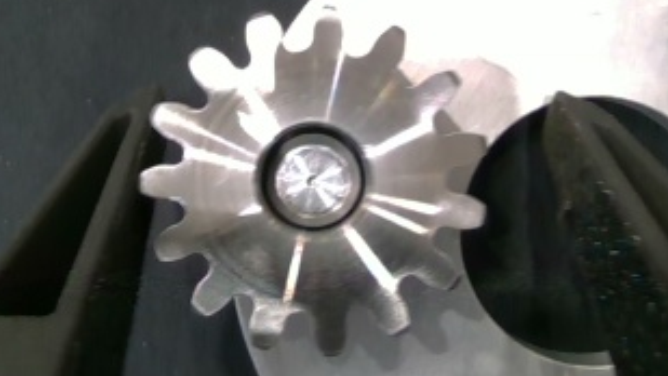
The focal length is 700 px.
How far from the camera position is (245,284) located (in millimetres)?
100

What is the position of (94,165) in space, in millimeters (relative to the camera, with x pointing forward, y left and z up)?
(102, 36, 3)

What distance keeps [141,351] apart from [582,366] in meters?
0.085

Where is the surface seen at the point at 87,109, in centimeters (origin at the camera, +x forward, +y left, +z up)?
(13.8, 5.0, 1.6)

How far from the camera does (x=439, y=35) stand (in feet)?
0.415

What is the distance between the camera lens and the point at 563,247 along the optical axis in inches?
5.54

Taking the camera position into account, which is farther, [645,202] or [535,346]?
[535,346]

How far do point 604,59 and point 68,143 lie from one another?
10.4 centimetres

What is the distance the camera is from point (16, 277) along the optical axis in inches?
3.27

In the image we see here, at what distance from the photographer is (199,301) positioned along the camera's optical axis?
0.101m

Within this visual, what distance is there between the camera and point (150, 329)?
0.142 m

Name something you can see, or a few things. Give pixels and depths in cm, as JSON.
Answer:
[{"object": "larger gear", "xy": [316, 184], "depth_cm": 10.0}]

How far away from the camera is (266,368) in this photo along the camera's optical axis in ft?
0.437

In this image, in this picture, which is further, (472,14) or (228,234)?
(472,14)

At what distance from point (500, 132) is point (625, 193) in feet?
0.111

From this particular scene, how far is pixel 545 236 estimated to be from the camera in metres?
0.140

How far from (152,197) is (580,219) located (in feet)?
0.219

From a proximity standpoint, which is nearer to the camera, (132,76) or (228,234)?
(228,234)
